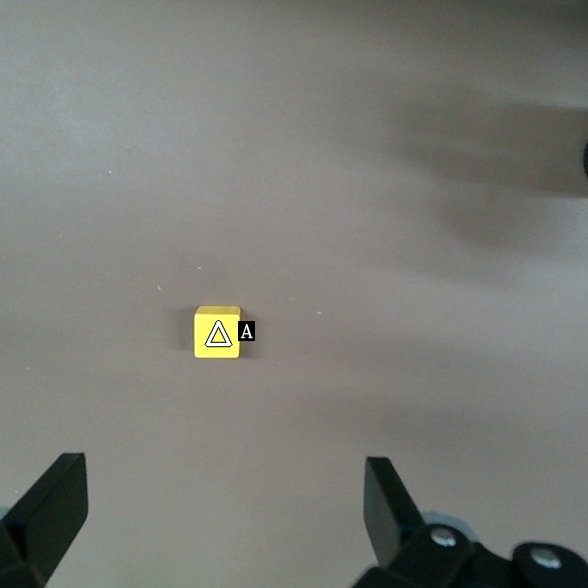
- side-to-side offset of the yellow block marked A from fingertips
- 0.033 m to the left.
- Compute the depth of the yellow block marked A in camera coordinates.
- 0.522 m.
